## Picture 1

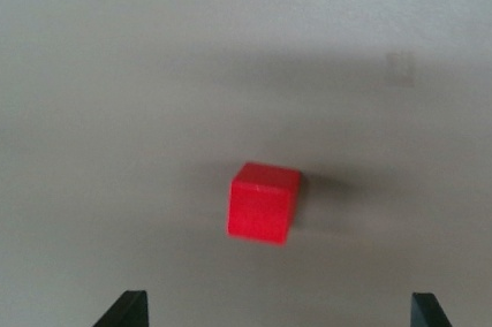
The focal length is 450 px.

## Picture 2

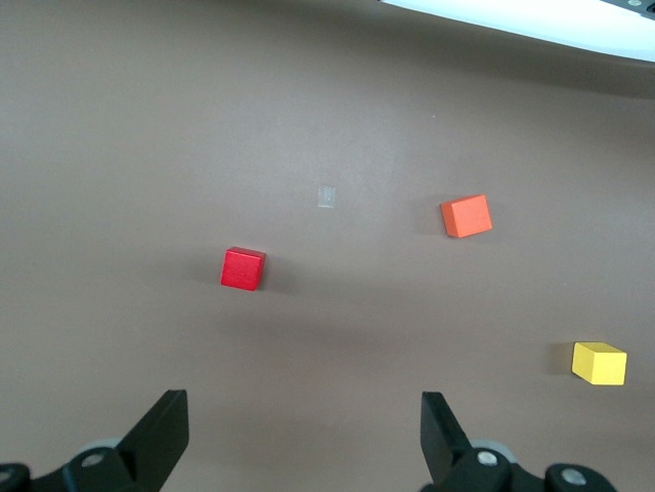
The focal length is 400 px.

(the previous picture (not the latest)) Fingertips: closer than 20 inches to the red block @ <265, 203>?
Yes
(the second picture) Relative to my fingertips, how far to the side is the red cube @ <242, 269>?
Left by 4 inches
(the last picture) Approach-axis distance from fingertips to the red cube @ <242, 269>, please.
15 inches
